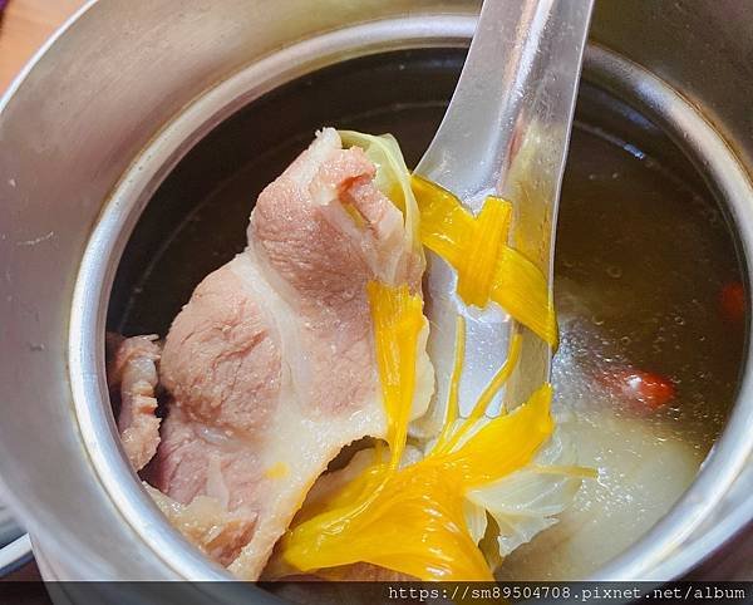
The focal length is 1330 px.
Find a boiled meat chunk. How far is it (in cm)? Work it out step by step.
Location: (286, 348)
Edges: (230, 566), (358, 148)
Apparent size = sqrt((358 - 230)^2 + (566 - 148)^2) = 437 px
True size: about 8.5 cm
Distance from the camera = focal length * true size / apparent size = 1330 * 8.5 / 437 = 25.9 cm
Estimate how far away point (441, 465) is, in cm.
24.7
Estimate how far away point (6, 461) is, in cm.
22.5
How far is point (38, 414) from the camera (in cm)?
24.4
